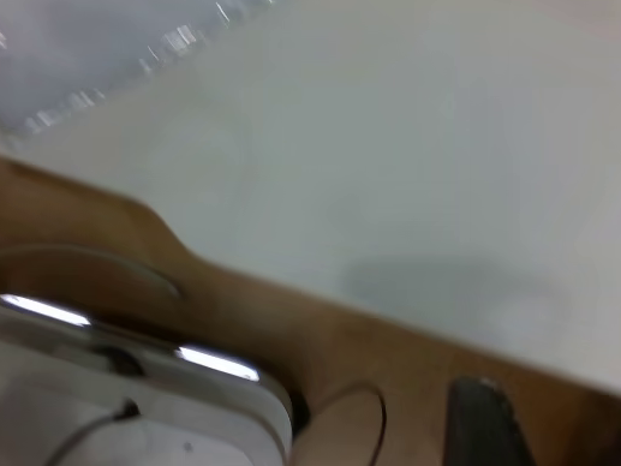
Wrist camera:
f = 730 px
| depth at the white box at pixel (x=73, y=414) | 81 centimetres |
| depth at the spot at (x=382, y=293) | 51 centimetres |
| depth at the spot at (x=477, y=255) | 51 centimetres |
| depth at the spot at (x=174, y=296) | 139 centimetres |
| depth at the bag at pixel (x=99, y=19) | 51 centimetres |
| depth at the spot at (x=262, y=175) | 51 centimetres |
